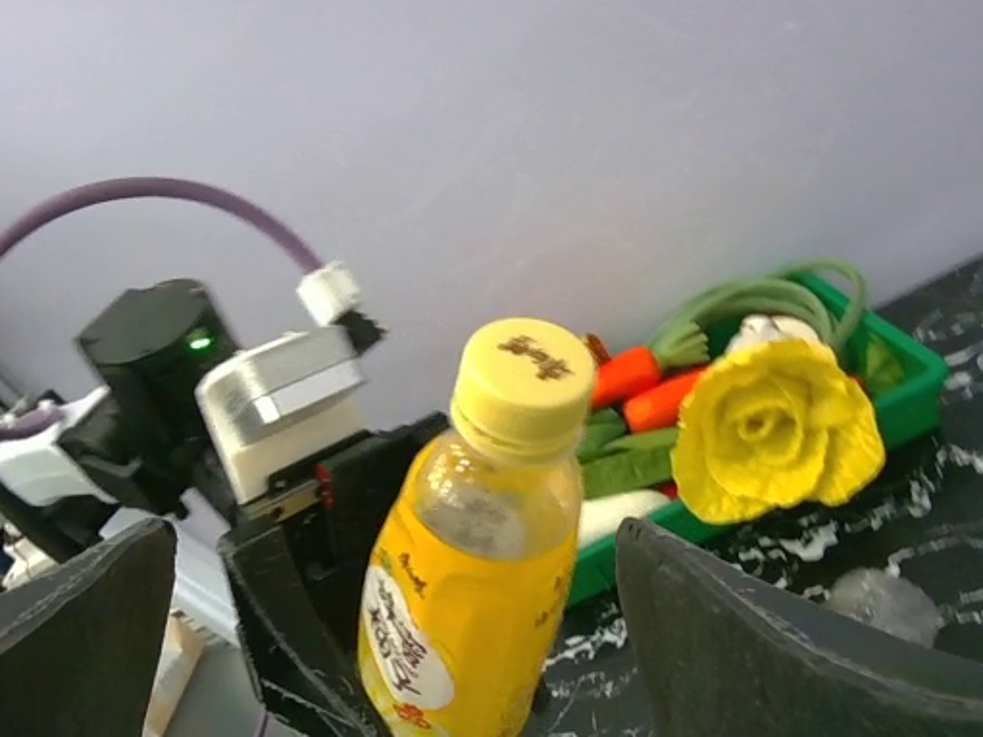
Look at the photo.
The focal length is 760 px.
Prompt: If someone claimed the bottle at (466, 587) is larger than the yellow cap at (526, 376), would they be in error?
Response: No

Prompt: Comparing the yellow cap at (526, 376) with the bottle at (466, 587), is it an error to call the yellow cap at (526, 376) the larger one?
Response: Yes

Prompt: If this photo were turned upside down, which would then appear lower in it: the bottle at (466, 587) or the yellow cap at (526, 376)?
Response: The yellow cap

